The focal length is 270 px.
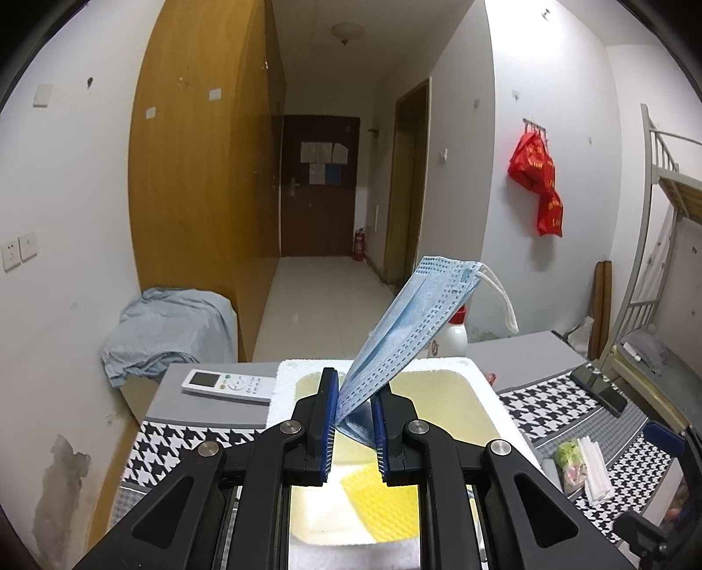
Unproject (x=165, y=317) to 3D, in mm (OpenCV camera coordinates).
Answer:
(-850, 54, 1009)

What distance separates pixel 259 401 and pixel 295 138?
3.65 m

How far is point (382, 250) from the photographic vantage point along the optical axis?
296.7 cm

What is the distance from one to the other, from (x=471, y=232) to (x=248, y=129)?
1424 millimetres

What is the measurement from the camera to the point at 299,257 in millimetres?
3781

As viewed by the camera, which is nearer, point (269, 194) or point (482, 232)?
point (482, 232)

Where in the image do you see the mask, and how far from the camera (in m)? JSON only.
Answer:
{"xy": [404, 337], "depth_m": 0.107}

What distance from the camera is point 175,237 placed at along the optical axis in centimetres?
108.9

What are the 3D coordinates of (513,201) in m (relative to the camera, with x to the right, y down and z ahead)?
(0.869, -0.559, 1.197)

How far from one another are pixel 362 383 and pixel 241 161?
4.899 ft

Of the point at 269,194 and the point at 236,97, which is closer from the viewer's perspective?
the point at 236,97

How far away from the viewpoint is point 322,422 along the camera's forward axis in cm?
8.0

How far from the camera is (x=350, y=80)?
2672 mm

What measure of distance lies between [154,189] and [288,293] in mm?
1772

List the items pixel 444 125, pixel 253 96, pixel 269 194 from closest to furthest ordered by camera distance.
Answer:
1. pixel 253 96
2. pixel 444 125
3. pixel 269 194

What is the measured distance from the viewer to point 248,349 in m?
1.54

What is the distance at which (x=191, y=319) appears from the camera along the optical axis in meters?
1.01

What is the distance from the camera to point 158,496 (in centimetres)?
4.1
